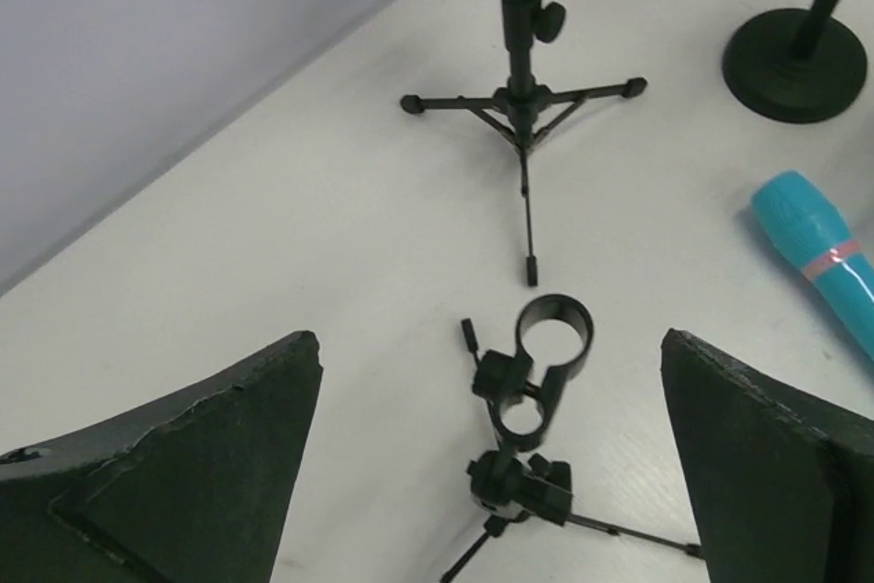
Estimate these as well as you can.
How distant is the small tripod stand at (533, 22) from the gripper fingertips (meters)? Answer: 0.236
